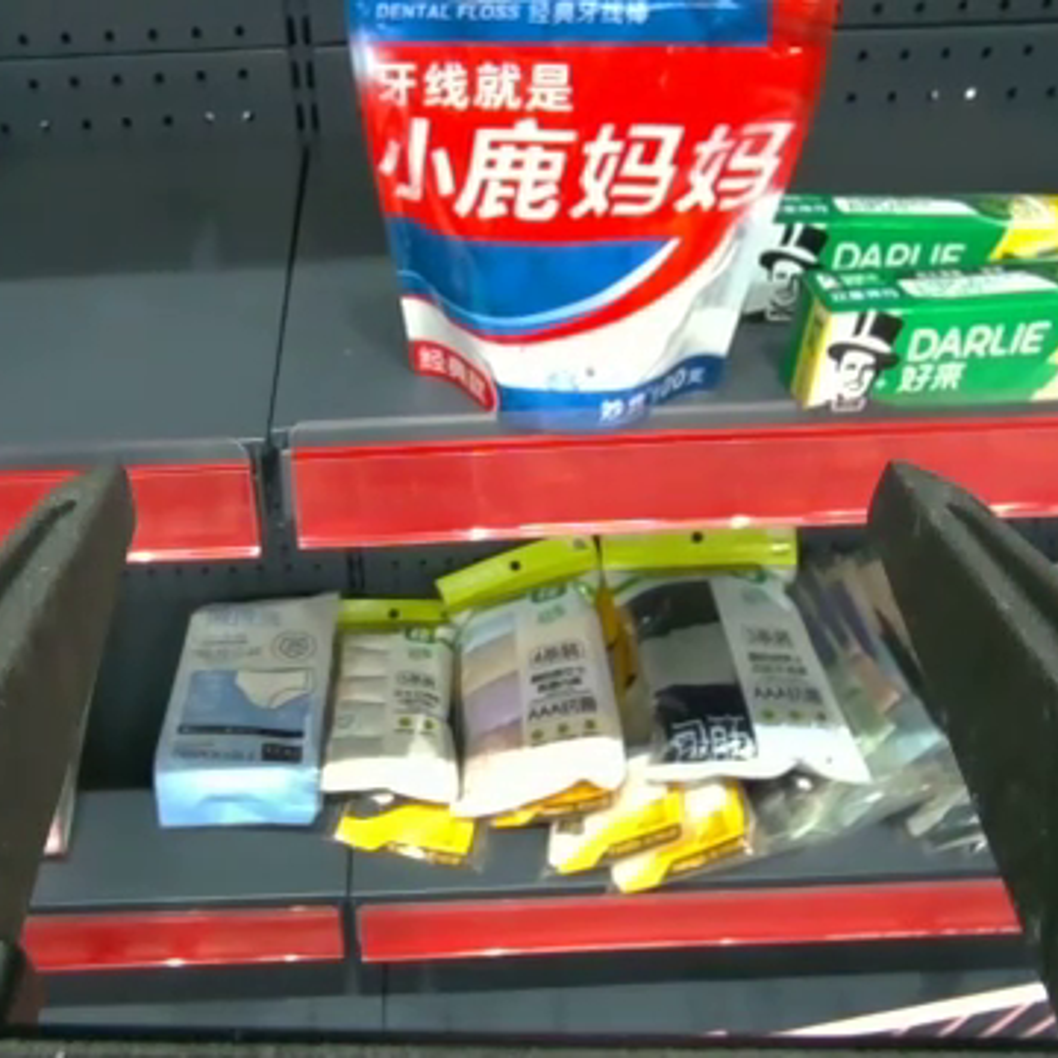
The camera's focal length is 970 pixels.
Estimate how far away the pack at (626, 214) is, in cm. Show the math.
Real span ≈ 13.2 cm
Endpoints: (383, 214), (771, 214)
Span in the image = 771 - 383 = 388 px
Depth = focal length * real span / span in the image = 970 * 13.2 / 388 = 33.0 cm
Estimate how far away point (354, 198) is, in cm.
52.9
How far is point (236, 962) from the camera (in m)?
0.697
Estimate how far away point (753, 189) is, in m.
0.320
